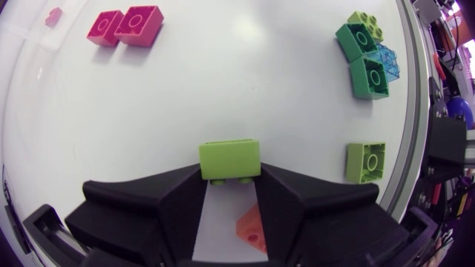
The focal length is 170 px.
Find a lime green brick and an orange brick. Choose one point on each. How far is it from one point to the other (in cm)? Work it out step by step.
Lime green brick: at (231, 159), depth: about 8.5 cm
Orange brick: at (252, 229), depth: about 9.1 cm
Gap across the image: about 5.2 cm
Depth gap = 9.1 - 8.5 = 0.6 cm
Total distance = sqrt(gap across the image^2 + depth gap^2) = sqrt(5.2^2 + 0.6^2) = 5.2 cm
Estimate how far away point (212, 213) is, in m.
0.113
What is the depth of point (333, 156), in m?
0.115
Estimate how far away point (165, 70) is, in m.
0.122
